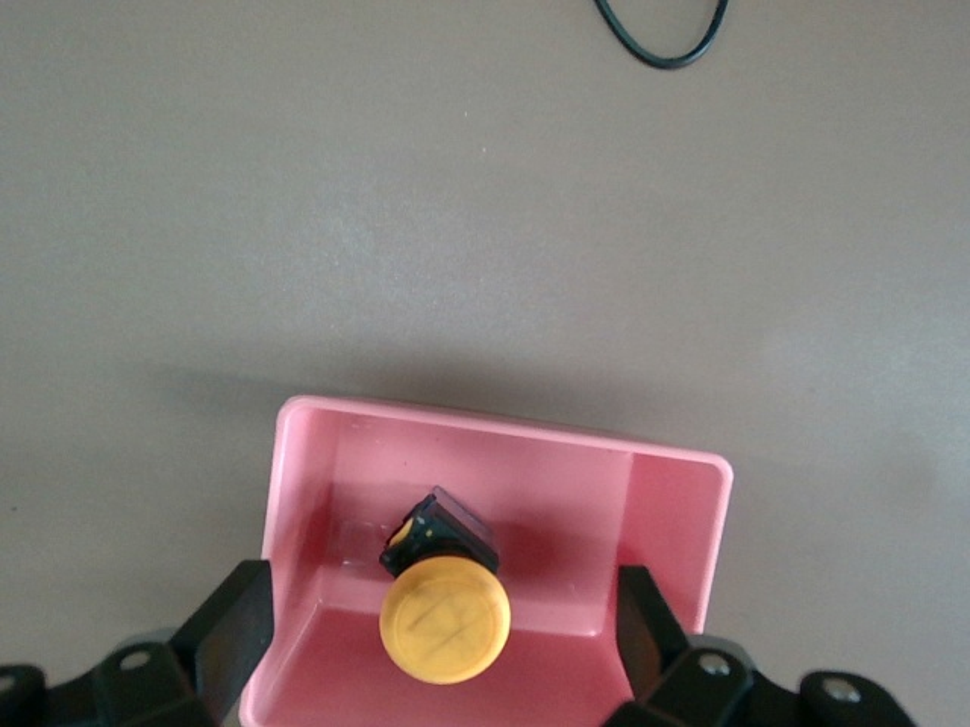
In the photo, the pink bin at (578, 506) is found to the right of the gripper.
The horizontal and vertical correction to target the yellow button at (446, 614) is 2 millimeters left and 15 millimeters down.
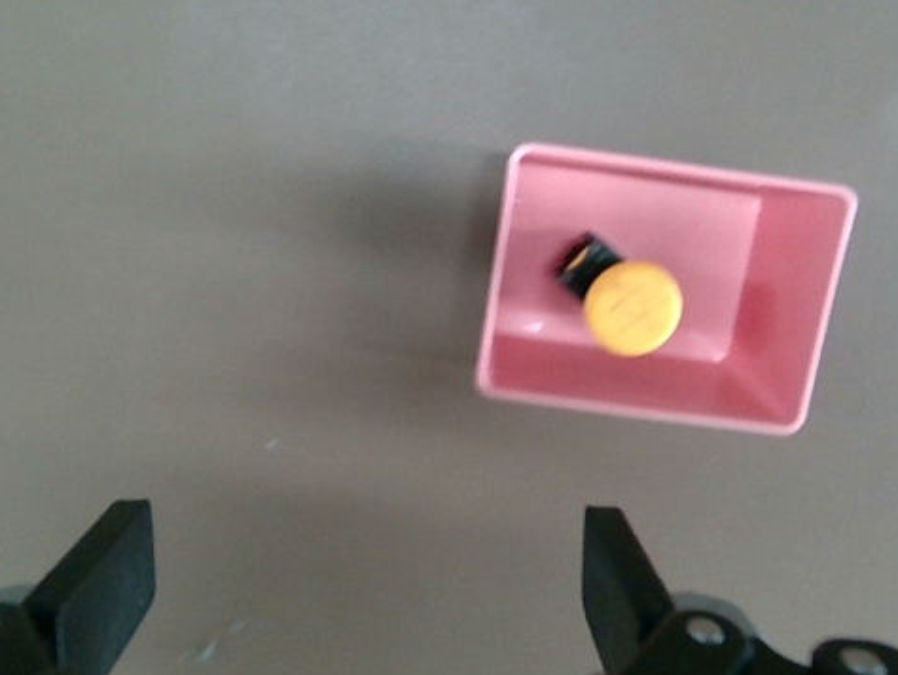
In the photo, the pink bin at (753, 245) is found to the right of the gripper.
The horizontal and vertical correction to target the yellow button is 99 millimeters right and 26 millimeters up.
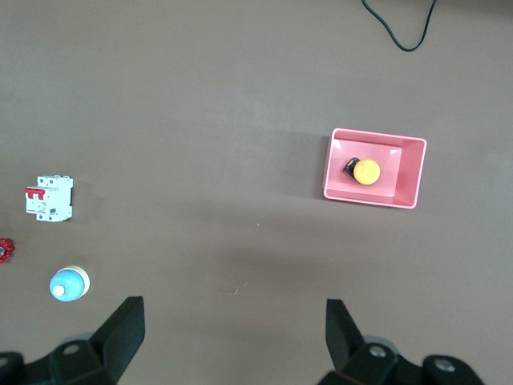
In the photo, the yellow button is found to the right of the gripper.
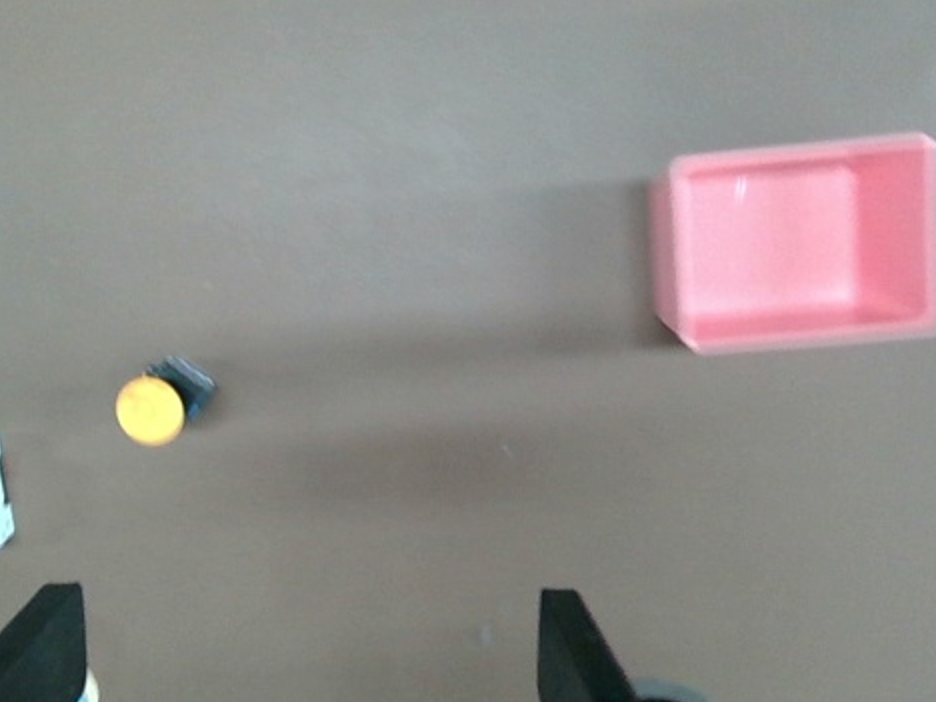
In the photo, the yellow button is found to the left of the gripper.
